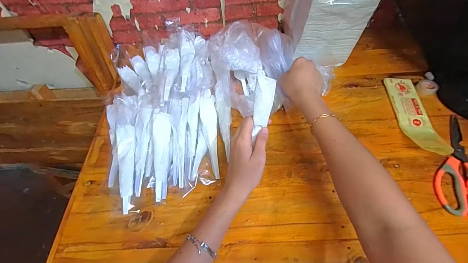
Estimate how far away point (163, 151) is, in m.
0.41
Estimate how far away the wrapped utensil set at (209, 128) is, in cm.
44.7
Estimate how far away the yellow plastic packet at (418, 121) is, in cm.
46.0
